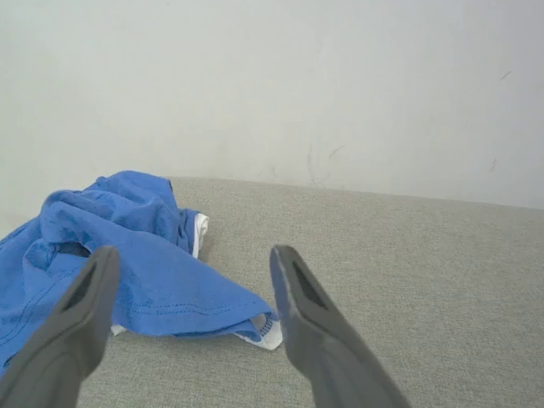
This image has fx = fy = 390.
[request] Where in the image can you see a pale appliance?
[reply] The camera can't see the pale appliance from here.
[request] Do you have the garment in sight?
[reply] yes
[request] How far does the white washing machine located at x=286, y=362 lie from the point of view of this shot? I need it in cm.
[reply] This photo doesn't show any white washing machine.
